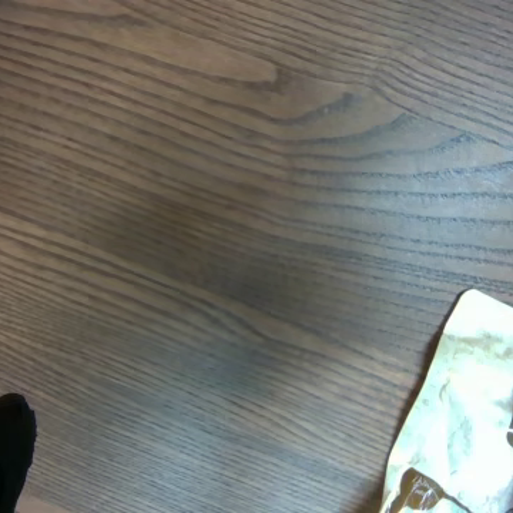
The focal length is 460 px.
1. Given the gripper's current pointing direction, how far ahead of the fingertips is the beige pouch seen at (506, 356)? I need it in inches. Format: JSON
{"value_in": 4.8}
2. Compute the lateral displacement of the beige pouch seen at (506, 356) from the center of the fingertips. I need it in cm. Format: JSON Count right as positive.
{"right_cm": 12.2}
